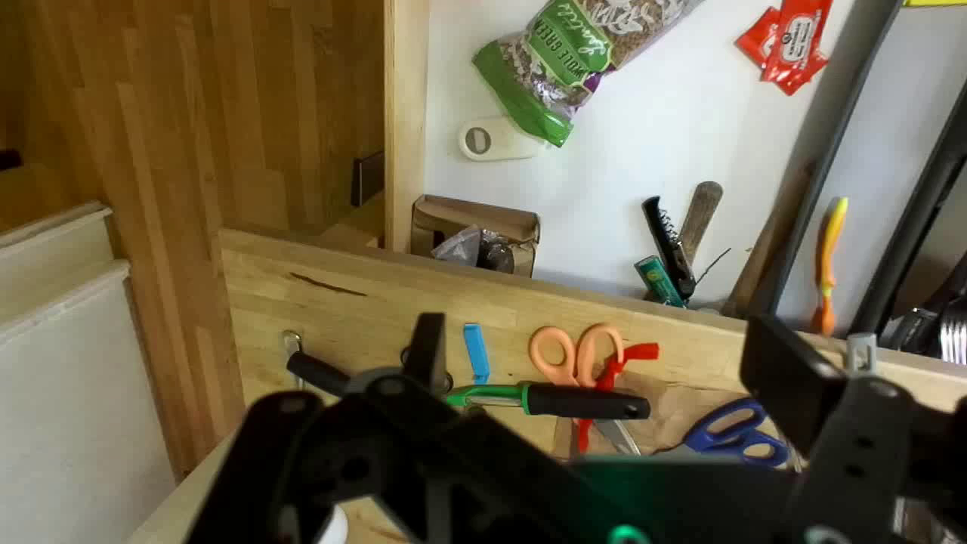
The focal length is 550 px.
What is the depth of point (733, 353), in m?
0.475
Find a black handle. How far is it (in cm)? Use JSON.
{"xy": [559, 401], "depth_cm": 51.5}
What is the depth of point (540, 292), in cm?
50.1
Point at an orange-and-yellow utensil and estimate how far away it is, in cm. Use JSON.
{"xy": [824, 319], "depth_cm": 64.6}
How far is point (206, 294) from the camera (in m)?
1.911
